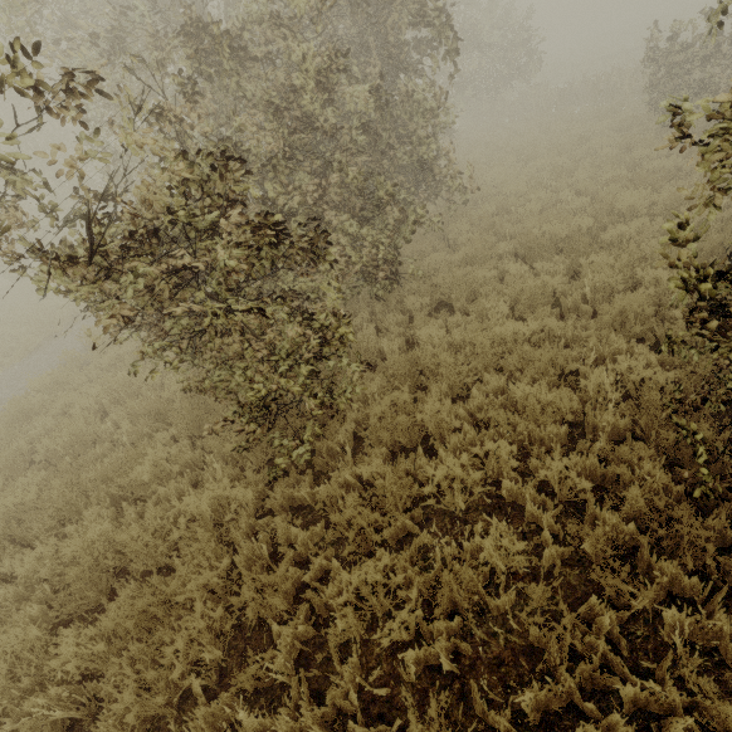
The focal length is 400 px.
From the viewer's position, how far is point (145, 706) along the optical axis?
3.41 metres

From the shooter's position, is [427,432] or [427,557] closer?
[427,557]

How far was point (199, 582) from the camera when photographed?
387 cm

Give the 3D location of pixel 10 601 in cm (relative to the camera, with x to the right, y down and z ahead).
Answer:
(-409, 271, 488)

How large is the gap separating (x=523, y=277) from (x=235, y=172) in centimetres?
579

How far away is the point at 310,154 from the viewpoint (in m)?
6.13

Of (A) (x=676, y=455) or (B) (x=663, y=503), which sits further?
(A) (x=676, y=455)

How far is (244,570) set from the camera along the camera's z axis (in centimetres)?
392

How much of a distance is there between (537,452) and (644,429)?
3.55ft

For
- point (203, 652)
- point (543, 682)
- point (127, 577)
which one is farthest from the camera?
point (127, 577)

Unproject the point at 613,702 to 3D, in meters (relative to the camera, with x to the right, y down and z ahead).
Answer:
(1.70, 2.29, 2.77)

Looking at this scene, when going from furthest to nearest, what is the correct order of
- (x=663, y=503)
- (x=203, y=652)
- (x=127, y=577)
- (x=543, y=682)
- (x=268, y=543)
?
(x=127, y=577)
(x=268, y=543)
(x=203, y=652)
(x=663, y=503)
(x=543, y=682)

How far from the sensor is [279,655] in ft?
10.7

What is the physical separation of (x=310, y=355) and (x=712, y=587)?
3913 millimetres

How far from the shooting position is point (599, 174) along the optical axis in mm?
10959

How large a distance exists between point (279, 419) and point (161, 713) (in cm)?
315

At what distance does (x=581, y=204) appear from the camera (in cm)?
914

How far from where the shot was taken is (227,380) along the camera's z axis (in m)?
4.32

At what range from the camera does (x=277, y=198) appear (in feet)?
16.7

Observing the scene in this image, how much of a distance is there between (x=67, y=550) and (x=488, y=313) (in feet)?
21.7

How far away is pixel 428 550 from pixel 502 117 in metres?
26.4

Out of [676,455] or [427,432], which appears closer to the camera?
[676,455]

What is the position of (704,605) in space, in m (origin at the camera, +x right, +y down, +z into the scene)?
(2.59, 1.82, 3.04)
